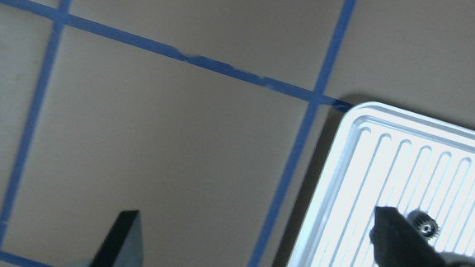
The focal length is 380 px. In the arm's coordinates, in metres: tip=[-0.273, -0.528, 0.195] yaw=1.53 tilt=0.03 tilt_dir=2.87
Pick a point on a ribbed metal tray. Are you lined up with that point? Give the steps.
Ribbed metal tray: pixel (396, 157)
Spot straight below the gripper: (238, 123)
Gap right in the image ≈ 0.150 m
Gap up in the image ≈ -0.037 m
Image right, in the arm's axes = (cos(yaw), sin(yaw)) = (cos(1.53), sin(1.53)) = (0.041, 0.999)
Image up, in the arm's axes = (-sin(yaw), cos(yaw)) = (-0.999, 0.041)
Move = gap right × image right + gap up × image up = 0.150 × (0.041, 0.999) + (-0.037) × (-0.999, 0.041) = (0.043, 0.148) m
Target = tip + move = (-0.273, -0.528) + (0.043, 0.148) = (-0.230, -0.380) m
Distance to move = √(0.043² + 0.148²) = 0.154 m
Lined up (within 0.02 m)? 0.154 ≥ 0.02, so no
